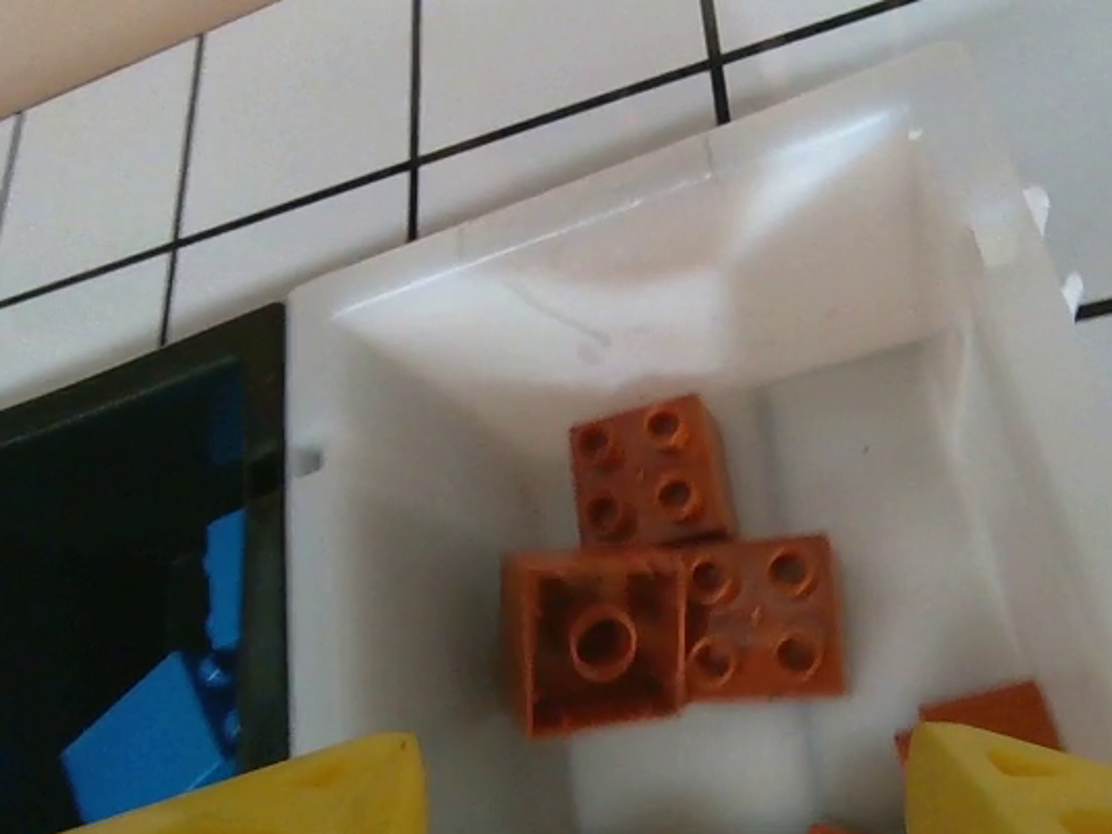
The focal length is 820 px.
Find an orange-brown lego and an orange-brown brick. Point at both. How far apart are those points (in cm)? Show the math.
Orange-brown lego: pixel (650, 463), depth ≈ 17.5 cm
Orange-brown brick: pixel (764, 606), depth ≈ 15.8 cm
Difference across the image ≈ 3.5 cm
Depth difference = 17.5 − 15.8 = 1.7 cm
Straight-line distance = √(difference across the image² + depth difference²) = √(3.5² + 1.7²) = 3.9 cm
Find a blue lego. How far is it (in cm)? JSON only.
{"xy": [152, 747], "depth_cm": 18.4}
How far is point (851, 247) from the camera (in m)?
0.140
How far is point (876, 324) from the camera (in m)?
0.169
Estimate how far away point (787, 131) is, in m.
0.123
